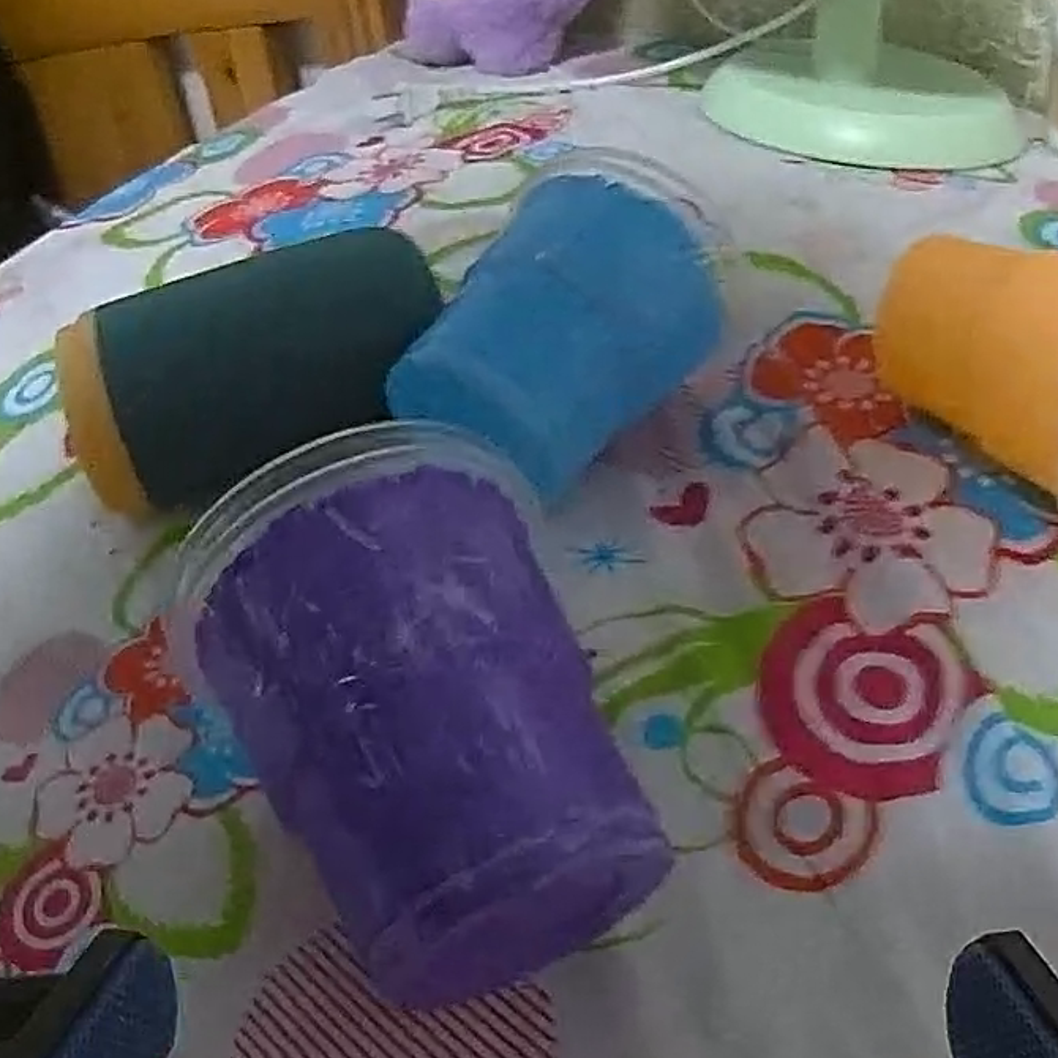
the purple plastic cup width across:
2.2 in
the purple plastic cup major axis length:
3.6 in
